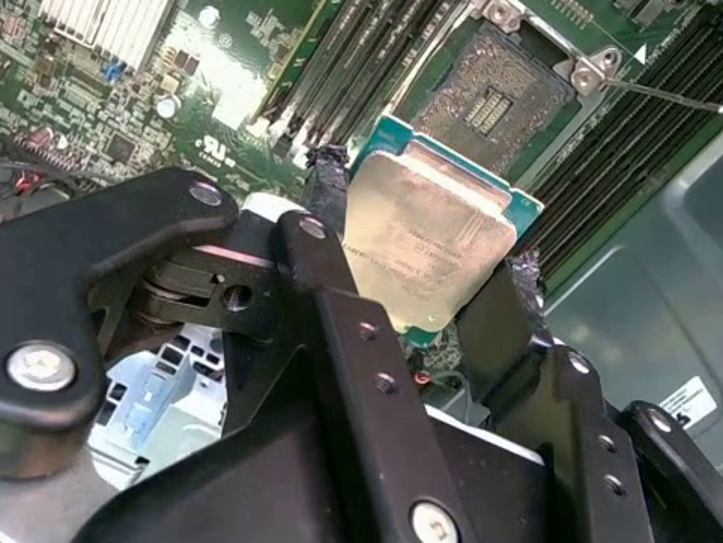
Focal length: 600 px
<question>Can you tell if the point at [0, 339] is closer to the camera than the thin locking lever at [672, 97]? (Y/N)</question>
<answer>Y</answer>
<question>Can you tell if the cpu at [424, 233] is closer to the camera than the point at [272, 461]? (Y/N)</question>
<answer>N</answer>
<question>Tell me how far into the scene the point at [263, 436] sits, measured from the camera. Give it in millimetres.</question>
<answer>Estimated at 70 millimetres.</answer>
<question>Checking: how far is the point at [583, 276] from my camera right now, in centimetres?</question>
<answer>The camera is 29.9 centimetres from the point at [583, 276].</answer>
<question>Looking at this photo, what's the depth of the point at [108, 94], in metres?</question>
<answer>Its depth is about 0.273 metres.</answer>
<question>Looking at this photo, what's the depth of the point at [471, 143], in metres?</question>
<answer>0.272 metres, roughly.</answer>
